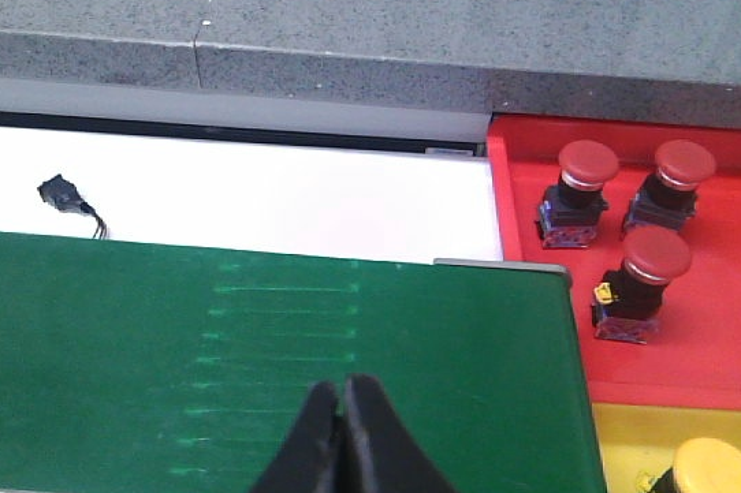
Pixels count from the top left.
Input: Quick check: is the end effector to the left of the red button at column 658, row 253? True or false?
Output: True.
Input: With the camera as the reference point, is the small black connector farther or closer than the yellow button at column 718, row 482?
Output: farther
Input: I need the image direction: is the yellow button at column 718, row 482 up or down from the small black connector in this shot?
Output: down
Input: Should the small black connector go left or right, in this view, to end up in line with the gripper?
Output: right
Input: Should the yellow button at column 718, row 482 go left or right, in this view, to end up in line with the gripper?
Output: left
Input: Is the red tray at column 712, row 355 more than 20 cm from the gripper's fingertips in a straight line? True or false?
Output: True.
